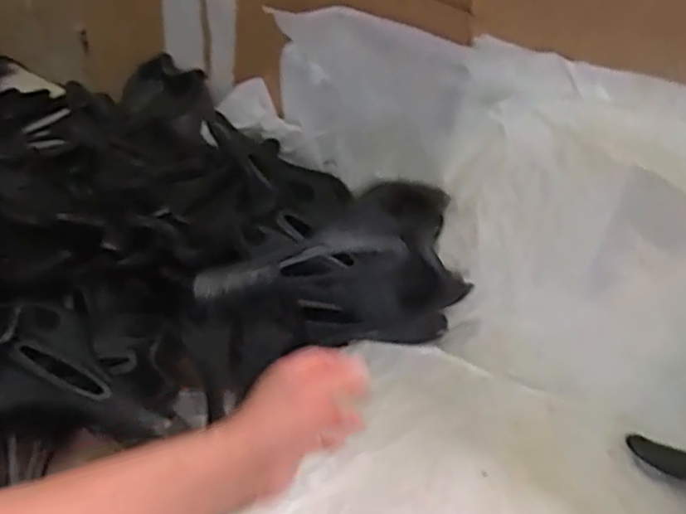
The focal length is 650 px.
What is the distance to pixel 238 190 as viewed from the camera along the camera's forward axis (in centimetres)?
89.1

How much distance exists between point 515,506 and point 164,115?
2.686ft

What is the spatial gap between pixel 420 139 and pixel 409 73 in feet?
0.295

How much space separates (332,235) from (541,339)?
0.270 m

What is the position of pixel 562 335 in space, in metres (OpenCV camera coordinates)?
(0.243, 0.087, 0.721)

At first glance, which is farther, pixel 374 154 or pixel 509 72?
pixel 374 154

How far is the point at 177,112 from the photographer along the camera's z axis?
3.544ft

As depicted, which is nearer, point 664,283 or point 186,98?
point 664,283

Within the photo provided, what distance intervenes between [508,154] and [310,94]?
0.337 meters

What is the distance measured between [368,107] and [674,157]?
38.4 centimetres

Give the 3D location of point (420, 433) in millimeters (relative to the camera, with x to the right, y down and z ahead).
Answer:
(80, 181, 670)

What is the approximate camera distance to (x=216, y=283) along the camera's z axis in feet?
2.216

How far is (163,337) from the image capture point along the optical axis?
777 mm

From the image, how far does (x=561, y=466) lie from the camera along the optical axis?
0.636 m

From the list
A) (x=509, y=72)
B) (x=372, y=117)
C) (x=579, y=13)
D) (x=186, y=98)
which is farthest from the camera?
(x=186, y=98)

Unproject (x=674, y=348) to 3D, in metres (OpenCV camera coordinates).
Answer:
(0.353, 0.097, 0.693)

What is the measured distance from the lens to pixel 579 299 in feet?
2.341

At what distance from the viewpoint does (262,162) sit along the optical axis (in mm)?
948

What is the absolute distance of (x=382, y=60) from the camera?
79.1cm

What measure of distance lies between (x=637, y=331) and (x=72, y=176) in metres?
0.794

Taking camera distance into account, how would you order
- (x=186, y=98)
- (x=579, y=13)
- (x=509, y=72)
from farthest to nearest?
(x=186, y=98) → (x=509, y=72) → (x=579, y=13)

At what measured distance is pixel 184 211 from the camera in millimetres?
853

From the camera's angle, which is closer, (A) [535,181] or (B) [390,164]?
(A) [535,181]
